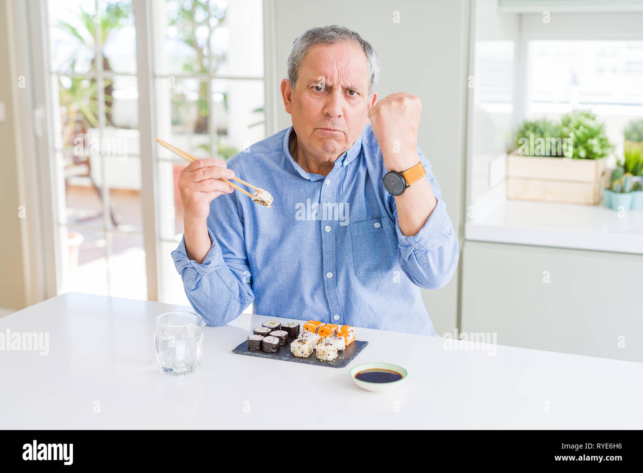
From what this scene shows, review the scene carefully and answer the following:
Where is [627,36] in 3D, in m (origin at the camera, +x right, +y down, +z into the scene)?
(1.32, -0.86, 2.83)

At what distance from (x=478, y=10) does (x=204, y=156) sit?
1646mm

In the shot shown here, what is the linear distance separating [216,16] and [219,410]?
244 cm

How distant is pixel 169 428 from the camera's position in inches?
41.2

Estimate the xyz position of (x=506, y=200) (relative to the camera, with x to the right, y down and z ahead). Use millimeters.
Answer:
(819, -162, 2905)

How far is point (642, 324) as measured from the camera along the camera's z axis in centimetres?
233

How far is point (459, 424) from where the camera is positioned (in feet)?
3.48

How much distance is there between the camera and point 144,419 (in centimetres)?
108

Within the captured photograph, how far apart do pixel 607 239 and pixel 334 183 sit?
1.16 meters

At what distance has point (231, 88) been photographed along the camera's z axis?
3150 millimetres

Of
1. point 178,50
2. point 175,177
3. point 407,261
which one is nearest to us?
point 407,261

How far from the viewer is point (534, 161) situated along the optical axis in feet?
9.28

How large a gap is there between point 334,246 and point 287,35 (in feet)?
4.57

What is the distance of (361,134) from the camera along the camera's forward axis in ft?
5.64

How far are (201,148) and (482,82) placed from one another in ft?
5.50

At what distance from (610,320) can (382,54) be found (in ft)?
4.32

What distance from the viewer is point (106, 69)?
346 centimetres

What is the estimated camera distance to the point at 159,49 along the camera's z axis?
10.6 feet

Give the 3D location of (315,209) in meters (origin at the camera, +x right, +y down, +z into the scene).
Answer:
(-0.02, -0.07, 1.70)

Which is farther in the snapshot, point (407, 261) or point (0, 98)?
point (0, 98)

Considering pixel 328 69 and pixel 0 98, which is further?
pixel 0 98
